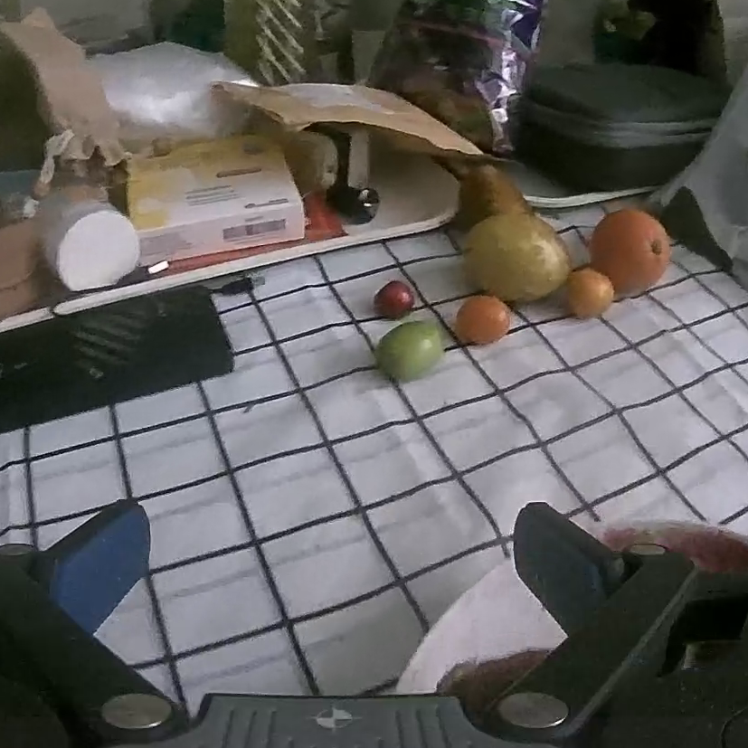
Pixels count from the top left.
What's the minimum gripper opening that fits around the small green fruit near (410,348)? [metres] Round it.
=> The small green fruit near (410,348) measures 0.03 m across.
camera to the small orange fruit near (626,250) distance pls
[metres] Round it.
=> Looking through the camera, the small orange fruit near (626,250) is about 0.37 m away.
